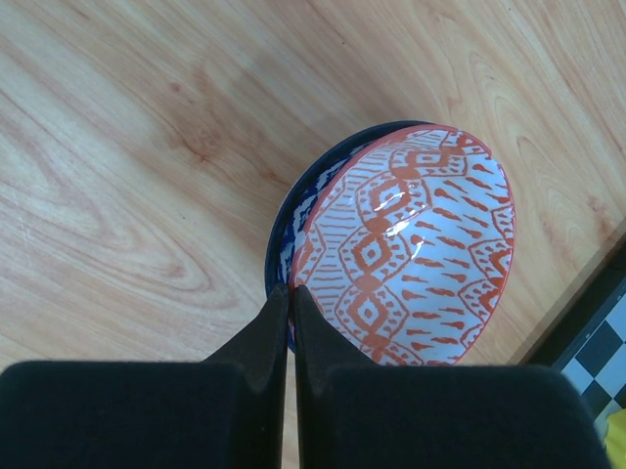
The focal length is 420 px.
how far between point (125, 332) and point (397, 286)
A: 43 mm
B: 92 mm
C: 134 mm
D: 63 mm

C: 134 mm

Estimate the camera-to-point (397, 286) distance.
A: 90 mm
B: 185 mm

B: 185 mm

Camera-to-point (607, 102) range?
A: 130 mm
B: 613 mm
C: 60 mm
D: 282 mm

D: 282 mm

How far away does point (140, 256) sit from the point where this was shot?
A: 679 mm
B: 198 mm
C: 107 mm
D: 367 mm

B: 198 mm

